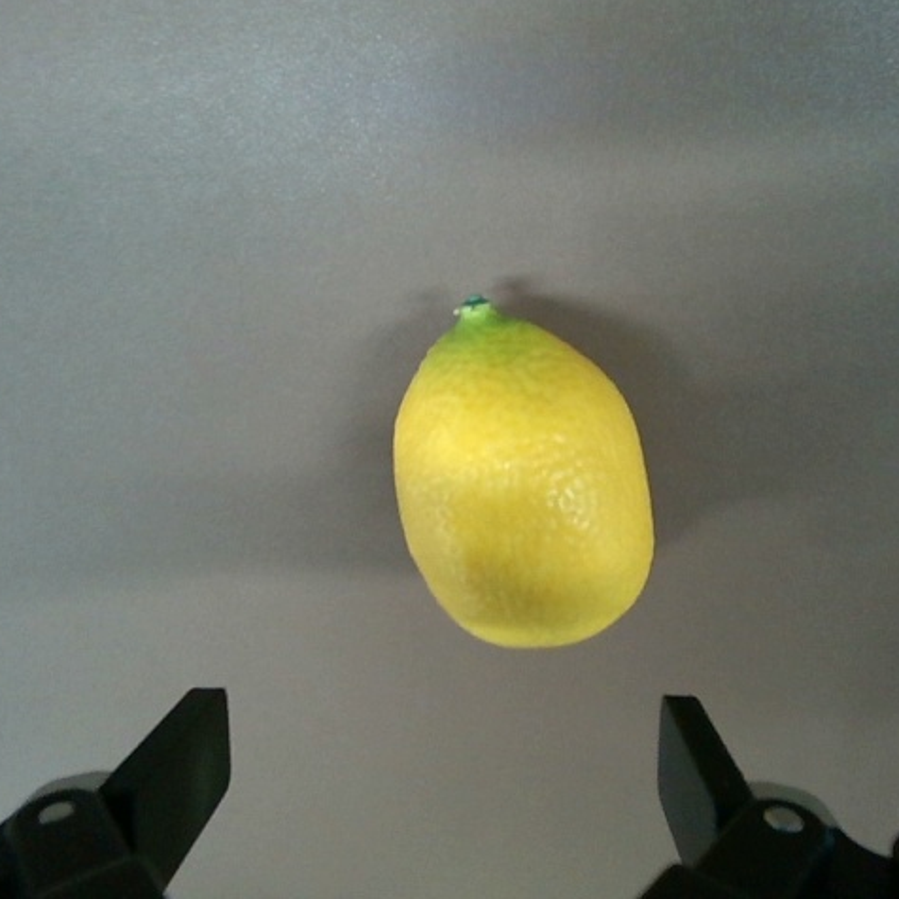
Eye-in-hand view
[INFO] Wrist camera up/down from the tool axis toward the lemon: up
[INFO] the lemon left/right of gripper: right
